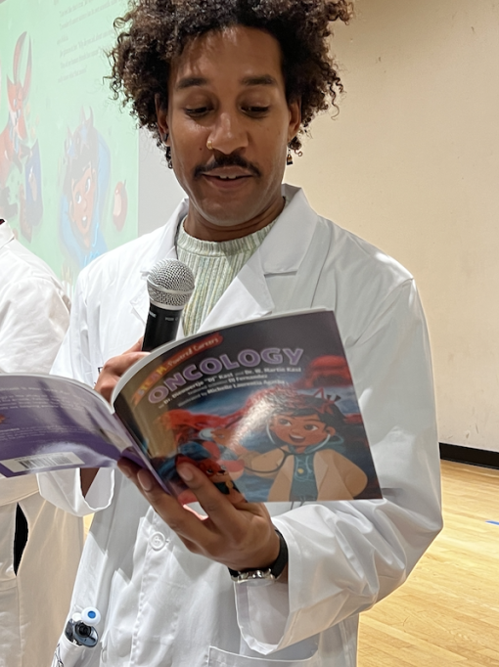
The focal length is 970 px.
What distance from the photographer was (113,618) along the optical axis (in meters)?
1.15

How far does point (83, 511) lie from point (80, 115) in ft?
7.47

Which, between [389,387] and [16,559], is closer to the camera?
[389,387]

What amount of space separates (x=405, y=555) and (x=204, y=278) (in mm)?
449

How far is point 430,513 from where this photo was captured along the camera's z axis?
102cm

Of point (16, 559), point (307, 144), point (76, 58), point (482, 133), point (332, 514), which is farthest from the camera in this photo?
point (307, 144)

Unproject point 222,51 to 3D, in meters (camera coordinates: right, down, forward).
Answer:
(-0.03, -0.34, 1.20)

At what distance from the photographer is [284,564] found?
3.18 ft

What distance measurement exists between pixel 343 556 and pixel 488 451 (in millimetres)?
5703

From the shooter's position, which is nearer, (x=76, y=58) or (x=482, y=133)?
(x=76, y=58)

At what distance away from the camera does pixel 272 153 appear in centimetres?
118

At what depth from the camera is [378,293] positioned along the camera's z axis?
3.61ft

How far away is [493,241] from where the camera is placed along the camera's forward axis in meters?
6.38

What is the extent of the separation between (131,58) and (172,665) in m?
0.82

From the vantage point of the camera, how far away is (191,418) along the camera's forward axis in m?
0.81

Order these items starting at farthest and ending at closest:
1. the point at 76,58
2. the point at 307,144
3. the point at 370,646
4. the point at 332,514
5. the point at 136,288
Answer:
the point at 307,144
the point at 76,58
the point at 370,646
the point at 136,288
the point at 332,514

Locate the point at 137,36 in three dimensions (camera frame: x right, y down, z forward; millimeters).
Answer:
(-153, -404, 1340)

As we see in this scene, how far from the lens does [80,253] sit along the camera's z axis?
3.37 m

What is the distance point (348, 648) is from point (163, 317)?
1.56 feet

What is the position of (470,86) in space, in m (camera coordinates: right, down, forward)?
(1.44, -1.61, 6.49)

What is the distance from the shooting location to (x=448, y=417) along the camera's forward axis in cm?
678

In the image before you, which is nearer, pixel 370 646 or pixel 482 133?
pixel 370 646

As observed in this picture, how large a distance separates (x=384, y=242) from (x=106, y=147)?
4.41 meters
